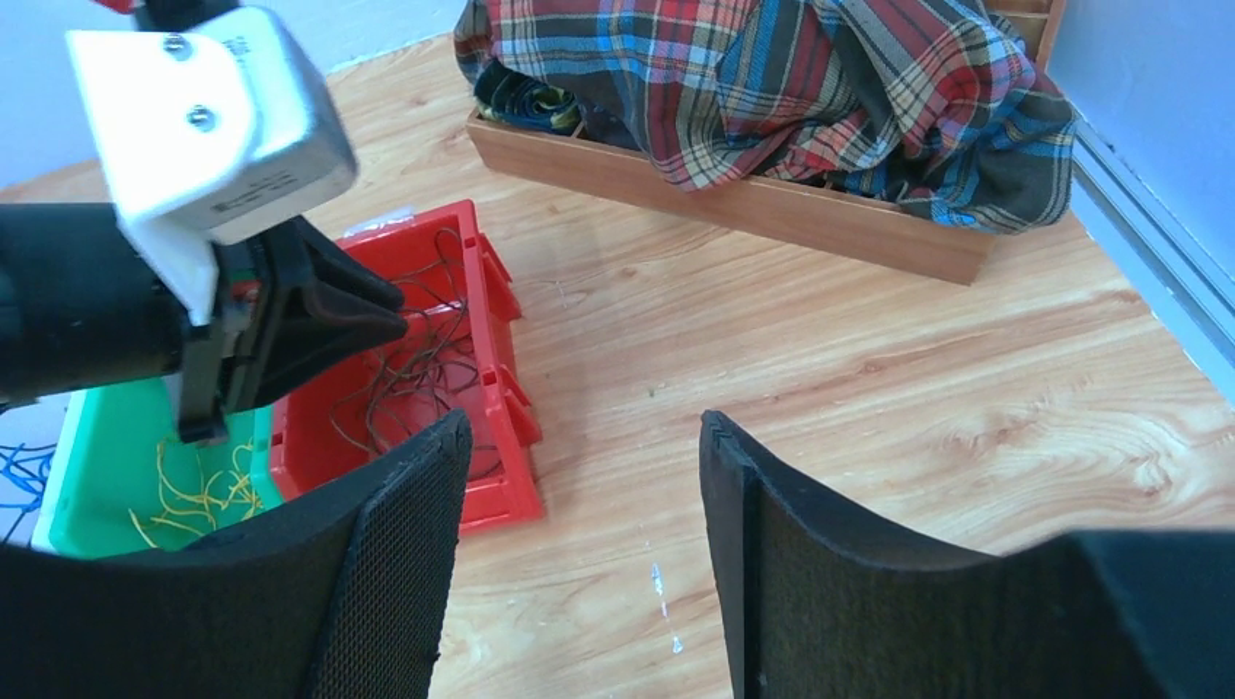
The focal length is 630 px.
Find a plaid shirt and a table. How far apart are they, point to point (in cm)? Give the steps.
Plaid shirt: pixel (816, 88), depth ≈ 31.2 cm
Table: pixel (874, 379), depth ≈ 34.4 cm
Offset in the image plane ≈ 15.4 cm
Depth offset = 34.4 - 31.2 = 3.2 cm
Distance = √(offset in the image plane² + depth offset²) = √(15.4² + 3.2²) = 15.7 cm
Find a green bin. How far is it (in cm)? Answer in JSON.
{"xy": [66, 466], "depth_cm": 33.1}
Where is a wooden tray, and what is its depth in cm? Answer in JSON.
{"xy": [758, 211], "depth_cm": 38.5}
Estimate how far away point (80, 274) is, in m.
0.17
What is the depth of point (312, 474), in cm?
32.0
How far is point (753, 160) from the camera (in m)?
0.35
